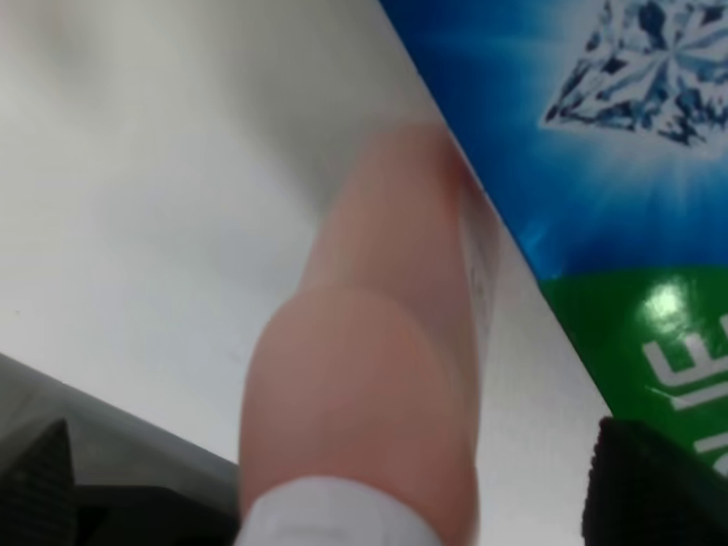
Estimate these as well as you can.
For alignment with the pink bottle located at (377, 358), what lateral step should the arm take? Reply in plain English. For the pink bottle located at (377, 358): 0.5 centimetres to the right.
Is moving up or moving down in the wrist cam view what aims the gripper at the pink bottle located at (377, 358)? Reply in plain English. Head up to aim at the pink bottle located at (377, 358).
